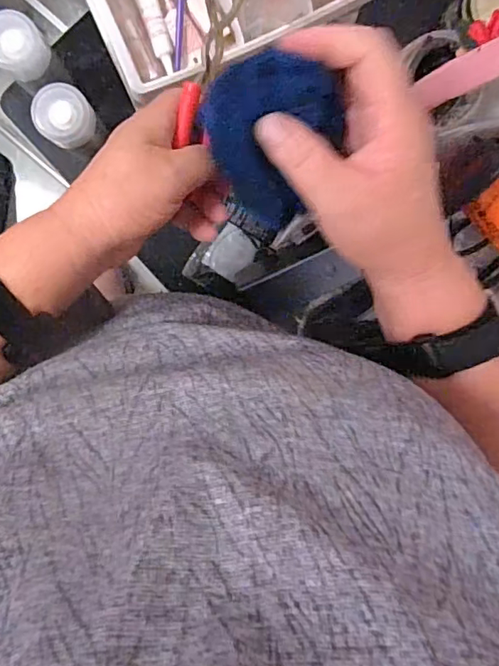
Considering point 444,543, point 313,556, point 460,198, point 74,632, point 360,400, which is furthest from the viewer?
point 460,198

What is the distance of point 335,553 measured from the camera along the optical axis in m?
0.168

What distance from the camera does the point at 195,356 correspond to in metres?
0.271

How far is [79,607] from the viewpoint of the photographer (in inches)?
5.93

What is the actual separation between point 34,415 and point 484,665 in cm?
17.6

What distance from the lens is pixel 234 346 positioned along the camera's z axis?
0.273 meters

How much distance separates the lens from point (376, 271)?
28.8 centimetres

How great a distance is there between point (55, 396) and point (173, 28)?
0.340 m

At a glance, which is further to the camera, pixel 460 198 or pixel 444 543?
pixel 460 198

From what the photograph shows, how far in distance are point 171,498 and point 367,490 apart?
0.225 feet

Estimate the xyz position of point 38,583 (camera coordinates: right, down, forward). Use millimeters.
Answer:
(-64, 74, 160)

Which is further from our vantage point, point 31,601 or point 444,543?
point 444,543

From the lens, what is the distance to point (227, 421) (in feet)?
0.700

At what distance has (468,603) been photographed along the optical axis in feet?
0.579

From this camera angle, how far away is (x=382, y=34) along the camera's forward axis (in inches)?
9.53

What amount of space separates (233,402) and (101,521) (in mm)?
68

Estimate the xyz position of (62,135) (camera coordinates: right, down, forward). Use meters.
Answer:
(-0.150, -0.158, 0.396)

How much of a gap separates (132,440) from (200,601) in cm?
6.9

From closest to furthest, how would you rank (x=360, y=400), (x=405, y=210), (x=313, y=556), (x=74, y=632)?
(x=74, y=632) < (x=313, y=556) < (x=360, y=400) < (x=405, y=210)

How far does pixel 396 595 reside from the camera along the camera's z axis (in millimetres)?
163

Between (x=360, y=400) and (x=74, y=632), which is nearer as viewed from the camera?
(x=74, y=632)

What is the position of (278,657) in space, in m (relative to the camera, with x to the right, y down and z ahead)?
(0.007, 0.087, 0.153)
